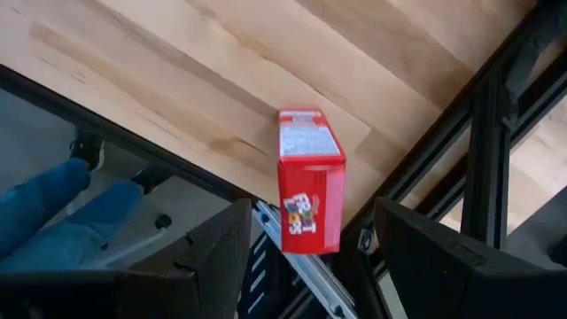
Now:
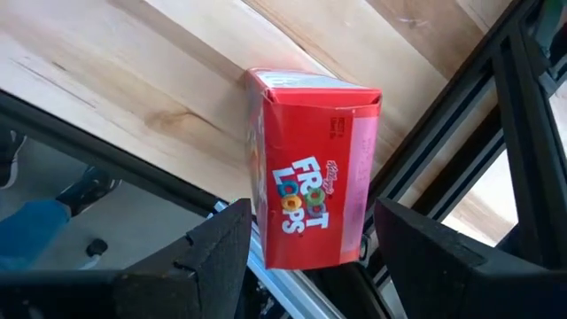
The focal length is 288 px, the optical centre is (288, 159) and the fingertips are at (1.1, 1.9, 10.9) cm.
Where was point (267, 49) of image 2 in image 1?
[294, 94]
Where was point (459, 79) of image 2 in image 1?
[450, 111]
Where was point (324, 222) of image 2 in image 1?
[313, 229]
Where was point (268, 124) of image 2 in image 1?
[280, 174]
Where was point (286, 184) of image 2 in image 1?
[290, 207]
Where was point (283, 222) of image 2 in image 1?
[289, 227]
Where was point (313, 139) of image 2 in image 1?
[304, 184]
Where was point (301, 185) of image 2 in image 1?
[299, 208]
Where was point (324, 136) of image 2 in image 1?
[311, 182]
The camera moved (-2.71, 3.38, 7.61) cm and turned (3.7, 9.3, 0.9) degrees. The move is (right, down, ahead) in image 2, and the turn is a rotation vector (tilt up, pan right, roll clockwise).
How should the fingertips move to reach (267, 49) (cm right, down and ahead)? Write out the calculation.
Match in image 1: (294, 94)
Lens distortion: small
With the camera's turn undone = (294, 94) rotated by (-3.7, -9.3, -0.9) degrees = (246, 113)
Disparity in y = 113 − 49 = 64 px
Pixels from centre = 113 − 159 = -46 px
Depth = (focal length × move down − pixels from centre × move ahead) ÷ disparity = (288 × 3.38 − (-46) × 7.61) ÷ 64 = (973.44 − (-350.06)) ÷ 64 = 1323.5 ÷ 64 = 20.7 cm
Right of the camera = (x − centre x) × depth ÷ focal length = (267 − 288) × 20.7 ÷ 288 = -1.5 cm
Down from the camera = (y − centre y) × depth ÷ focal length = (49 − 159) × 20.7 ÷ 288 = -7.9 cm
Offset = (right, down, depth) − fingertips = (-1.5, -7.9, 20.7) − (1.1, 1.9, 10.9) = (-2.6, -9.8, 9.8) cm
Between the fingers? no
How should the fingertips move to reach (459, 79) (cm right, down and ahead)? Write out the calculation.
Match in image 1: (450, 111)
Lens distortion: small
With the camera's turn undone = (450, 111) rotated by (-3.7, -9.3, -0.9) degrees = (392, 131)
Disparity in x = 392 − 459 = -67 px
Pixels from centre = 392 − 288 = 104 px
Depth = (focal length × move right − pixels from centre × move ahead) ÷ disparity = (288 × (-2.71) − 104 × 7.61) ÷ (-67) = (-780.48 − 791.44) ÷ (-67) = -1571.92 ÷ (-67) = 23.5 cm
Right of the camera = (x − centre x) × depth ÷ focal length = (459 − 288) × 23.5 ÷ 288 = 14.0 cm
Down from the camera = (y − centre y) × depth ÷ focal length = (79 − 159) × 23.5 ÷ 288 = -6.5 cm
Offset = (right, down, depth) − fingertips = (14.0, -6.5, 23.5) − (1.1, 1.9, 10.9) = (12.9, -8.4, 12.6) cm
Between the fingers? no
